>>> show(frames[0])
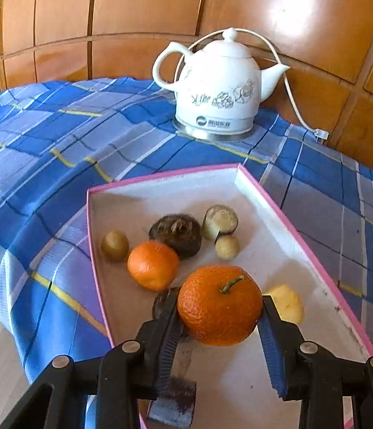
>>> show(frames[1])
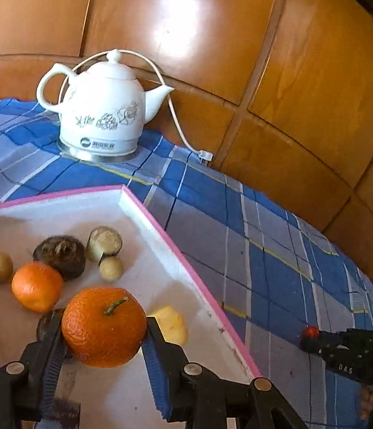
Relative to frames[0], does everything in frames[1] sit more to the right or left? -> Left
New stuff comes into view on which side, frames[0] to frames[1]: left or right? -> Right
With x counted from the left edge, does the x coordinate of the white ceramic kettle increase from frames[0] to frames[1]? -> No
